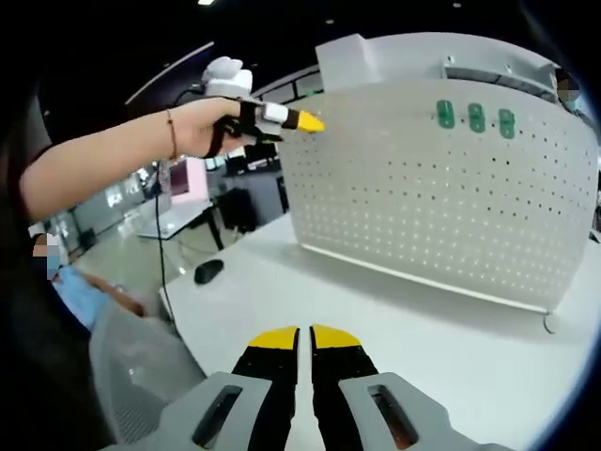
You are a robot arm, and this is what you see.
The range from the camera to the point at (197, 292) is 0.44 meters.
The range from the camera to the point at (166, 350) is 0.25 meters.
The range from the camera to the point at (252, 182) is 2.49 meters.
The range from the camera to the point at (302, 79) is 3.09 meters.
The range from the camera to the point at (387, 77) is 1.88 meters.
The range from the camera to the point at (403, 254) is 0.36 meters.
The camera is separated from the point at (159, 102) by 2.58 meters.
